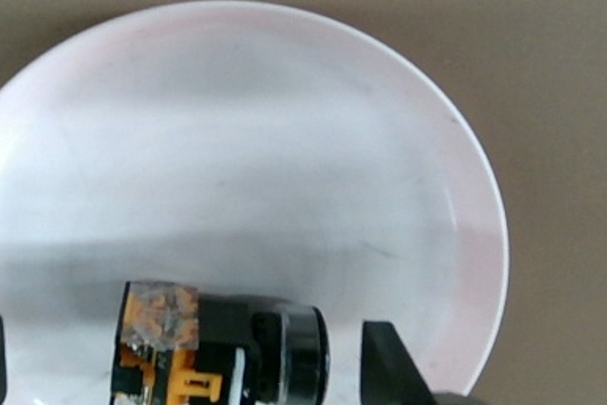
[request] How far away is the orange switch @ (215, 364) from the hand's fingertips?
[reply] About 1.0 inches.
